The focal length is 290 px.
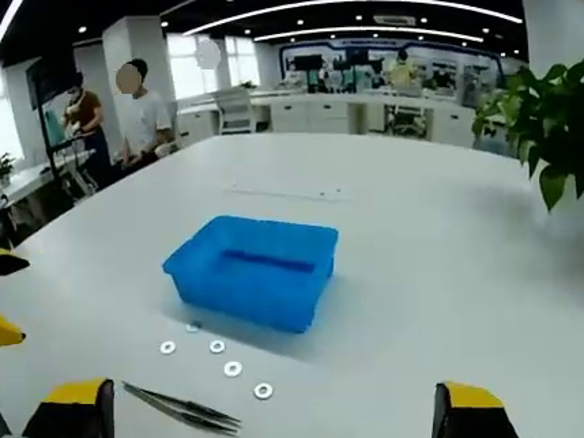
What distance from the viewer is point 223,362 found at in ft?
0.78

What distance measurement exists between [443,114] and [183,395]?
2.73m

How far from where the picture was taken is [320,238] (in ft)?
1.11

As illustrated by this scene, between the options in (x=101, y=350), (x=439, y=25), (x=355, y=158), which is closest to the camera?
(x=101, y=350)

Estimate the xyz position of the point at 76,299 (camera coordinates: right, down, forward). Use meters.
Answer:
(-0.311, 0.112, 0.318)

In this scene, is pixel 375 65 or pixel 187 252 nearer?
pixel 187 252

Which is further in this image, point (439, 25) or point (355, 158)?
point (439, 25)

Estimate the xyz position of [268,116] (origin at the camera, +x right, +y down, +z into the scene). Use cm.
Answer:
(-23.6, -111.3, 294.9)

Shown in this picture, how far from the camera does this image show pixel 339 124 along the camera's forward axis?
2.59 metres

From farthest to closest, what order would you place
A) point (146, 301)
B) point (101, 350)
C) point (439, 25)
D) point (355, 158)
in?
point (439, 25)
point (355, 158)
point (146, 301)
point (101, 350)

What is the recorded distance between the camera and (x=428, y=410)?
7.00 inches

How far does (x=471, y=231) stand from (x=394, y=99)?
8.028 ft

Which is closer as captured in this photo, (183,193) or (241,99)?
(183,193)

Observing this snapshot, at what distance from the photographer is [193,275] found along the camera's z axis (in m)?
0.28

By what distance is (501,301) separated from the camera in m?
0.27

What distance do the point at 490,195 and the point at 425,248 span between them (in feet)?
1.02

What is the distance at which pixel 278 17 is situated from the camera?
4518 mm

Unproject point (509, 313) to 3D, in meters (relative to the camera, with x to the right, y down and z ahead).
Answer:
(0.260, 0.103, 0.252)

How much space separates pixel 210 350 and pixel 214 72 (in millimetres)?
5859

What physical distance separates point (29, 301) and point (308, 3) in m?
4.83

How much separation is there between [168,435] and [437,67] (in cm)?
586.3

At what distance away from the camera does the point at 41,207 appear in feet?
6.36

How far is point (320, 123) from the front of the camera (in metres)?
2.65
